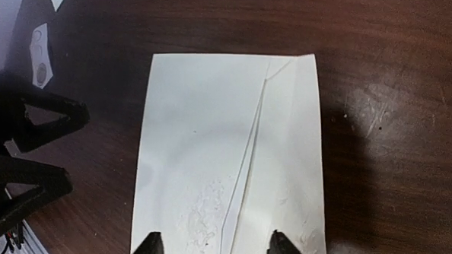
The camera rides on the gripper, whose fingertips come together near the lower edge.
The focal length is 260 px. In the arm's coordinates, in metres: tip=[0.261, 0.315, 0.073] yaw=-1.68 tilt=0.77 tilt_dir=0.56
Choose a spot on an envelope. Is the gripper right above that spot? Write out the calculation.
Envelope: at (229, 163)
Going straight down, the gripper lands at: (267, 214)
Offset right in the picture ≈ -0.023 m
Offset up in the picture ≈ 0.031 m
Picture right, in the arm's axes = (cos(yaw), sin(yaw)) = (cos(-1.68), sin(-1.68)) = (-0.109, -0.994)
Picture up, in the arm's axes = (-sin(yaw), cos(yaw)) = (0.994, -0.109)
Move = offset right × picture right + offset up × picture up = -0.023 × (-0.109, -0.994) + 0.031 × (0.994, -0.109) = (0.033, 0.019) m
New position = tip + move = (0.261, 0.315) + (0.033, 0.019) = (0.294, 0.334) m
Length of the move = √(0.033² + 0.019²) = 0.038 m
Lined up (within 0.02 m)? 0.038 ≥ 0.02, so no
